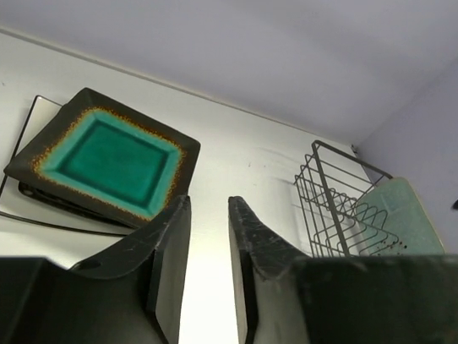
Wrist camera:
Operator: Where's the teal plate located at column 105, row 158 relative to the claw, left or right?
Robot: The answer is left.
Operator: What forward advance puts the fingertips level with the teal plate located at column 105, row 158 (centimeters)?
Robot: The teal plate located at column 105, row 158 is 20.5 centimeters ahead.
